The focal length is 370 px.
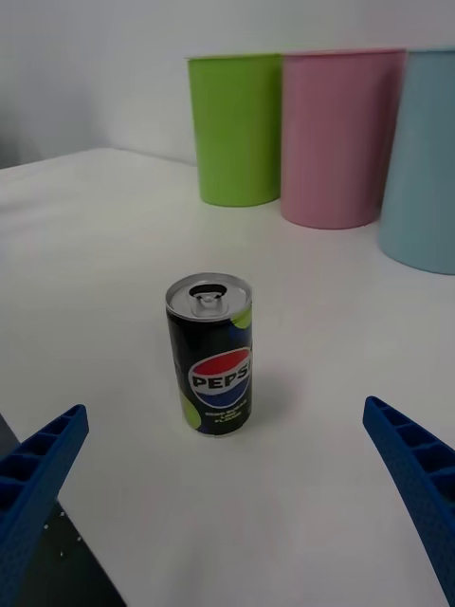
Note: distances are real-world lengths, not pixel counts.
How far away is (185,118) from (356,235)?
1.738 ft

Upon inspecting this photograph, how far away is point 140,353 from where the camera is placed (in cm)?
33.5

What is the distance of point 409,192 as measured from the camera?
0.417 m

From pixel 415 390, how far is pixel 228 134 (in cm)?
46.4

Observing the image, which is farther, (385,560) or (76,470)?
(76,470)

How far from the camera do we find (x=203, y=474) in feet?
0.774

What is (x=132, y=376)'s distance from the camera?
0.312 m

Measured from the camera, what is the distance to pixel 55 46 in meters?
1.057

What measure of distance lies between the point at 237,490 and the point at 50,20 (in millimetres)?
1292

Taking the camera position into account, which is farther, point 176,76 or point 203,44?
point 176,76

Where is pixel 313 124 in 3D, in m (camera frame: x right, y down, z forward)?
(0.116, -0.236, 0.480)

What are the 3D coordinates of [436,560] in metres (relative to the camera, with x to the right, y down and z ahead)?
(0.052, 0.062, 0.090)

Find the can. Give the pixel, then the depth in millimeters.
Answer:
(211, 353), 217 millimeters

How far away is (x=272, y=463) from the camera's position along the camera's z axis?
0.240 m

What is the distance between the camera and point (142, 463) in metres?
0.244

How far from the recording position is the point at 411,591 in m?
0.180

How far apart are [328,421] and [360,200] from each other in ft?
1.222

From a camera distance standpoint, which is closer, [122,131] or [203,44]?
[203,44]
